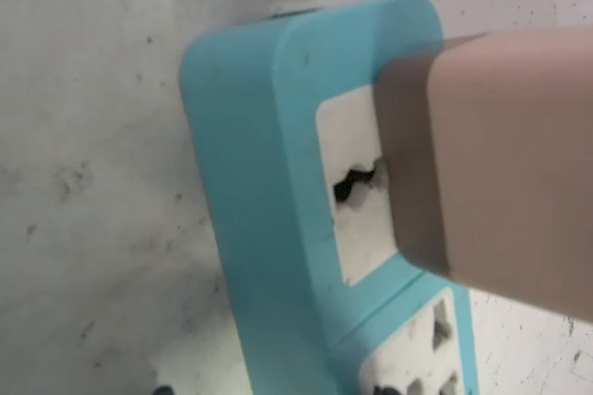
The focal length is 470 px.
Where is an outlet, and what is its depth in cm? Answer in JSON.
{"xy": [347, 118], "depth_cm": 8.6}
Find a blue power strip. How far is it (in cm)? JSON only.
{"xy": [263, 72], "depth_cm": 7.8}
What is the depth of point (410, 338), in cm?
10.3
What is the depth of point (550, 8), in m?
0.205
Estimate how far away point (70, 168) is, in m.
0.086
